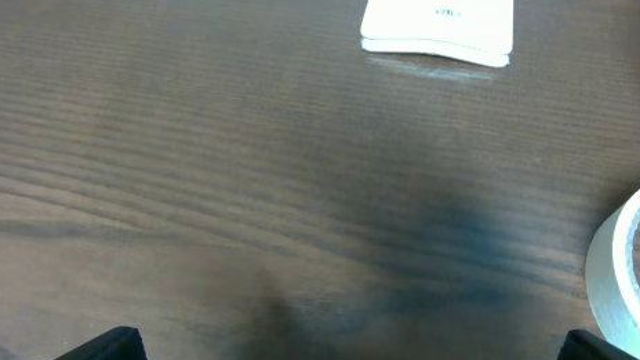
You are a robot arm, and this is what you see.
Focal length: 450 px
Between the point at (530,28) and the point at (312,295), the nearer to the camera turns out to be the point at (312,295).
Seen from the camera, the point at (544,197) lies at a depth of 19.3 cm.
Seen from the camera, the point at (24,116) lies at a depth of 24.3 cm.
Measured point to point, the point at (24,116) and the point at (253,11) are 13.5 cm apart.
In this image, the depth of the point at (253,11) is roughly 27.0 cm.
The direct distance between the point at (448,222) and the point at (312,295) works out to 6.6 cm.
